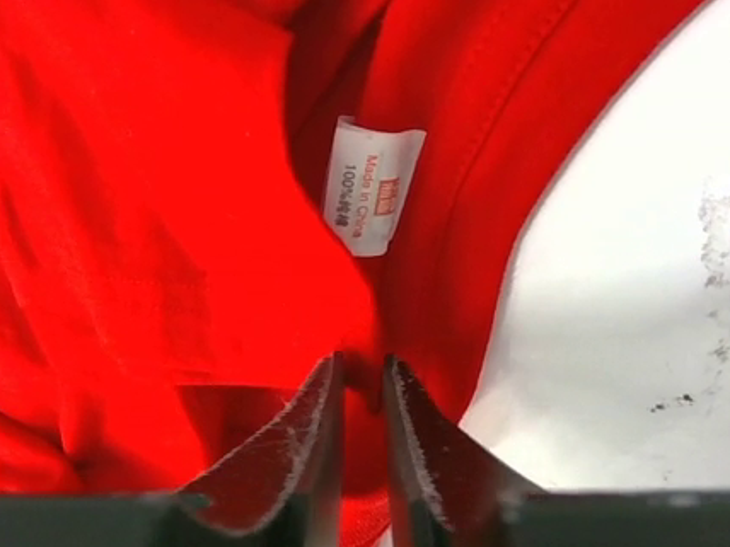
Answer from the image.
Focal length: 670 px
Q1. After a top-bottom mirror of this image, would the part of the red cloth at (94,74) sit in the right or left half?
A1. Left

Q2. Which side border of the image, right or left, has less space between it and the red cloth at (94,74)?
A2. Left

